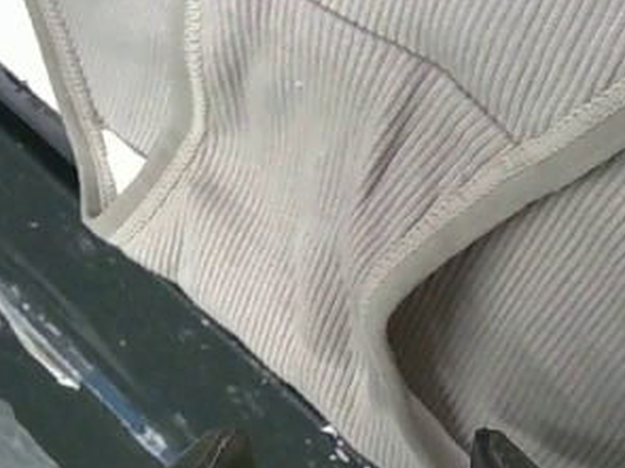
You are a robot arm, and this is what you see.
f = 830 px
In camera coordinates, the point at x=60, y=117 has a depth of 0.232 metres.
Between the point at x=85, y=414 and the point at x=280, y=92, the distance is 0.155 metres.
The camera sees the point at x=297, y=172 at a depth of 0.171 metres.
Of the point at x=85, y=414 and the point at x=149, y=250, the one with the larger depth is the point at x=85, y=414.
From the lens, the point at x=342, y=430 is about 0.182 metres away.
